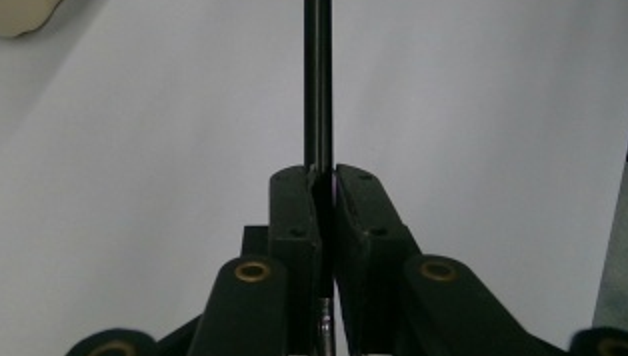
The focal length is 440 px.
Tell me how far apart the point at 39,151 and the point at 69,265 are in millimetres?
61

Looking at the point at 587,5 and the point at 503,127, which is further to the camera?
the point at 587,5

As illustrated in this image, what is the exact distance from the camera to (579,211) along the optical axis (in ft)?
0.671

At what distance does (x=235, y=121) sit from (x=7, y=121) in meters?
0.117

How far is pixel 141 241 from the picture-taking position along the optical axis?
0.629ft

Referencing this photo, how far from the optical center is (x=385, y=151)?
21.1 centimetres

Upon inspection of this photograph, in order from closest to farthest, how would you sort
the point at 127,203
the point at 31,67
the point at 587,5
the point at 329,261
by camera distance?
the point at 329,261
the point at 127,203
the point at 31,67
the point at 587,5

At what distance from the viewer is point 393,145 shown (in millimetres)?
212

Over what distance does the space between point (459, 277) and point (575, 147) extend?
0.605ft

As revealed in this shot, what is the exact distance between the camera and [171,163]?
20.5cm

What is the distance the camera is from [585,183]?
0.209 m

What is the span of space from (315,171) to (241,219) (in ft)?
0.359

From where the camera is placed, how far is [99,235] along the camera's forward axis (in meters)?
0.192

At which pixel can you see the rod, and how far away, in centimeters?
(317,49), 9.9 centimeters

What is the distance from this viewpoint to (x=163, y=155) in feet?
0.675

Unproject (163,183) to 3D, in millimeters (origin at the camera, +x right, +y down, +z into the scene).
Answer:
(-72, 2, 201)

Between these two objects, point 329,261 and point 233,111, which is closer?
point 329,261

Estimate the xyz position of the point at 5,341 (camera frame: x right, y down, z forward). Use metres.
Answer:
(-0.133, 0.070, 0.175)
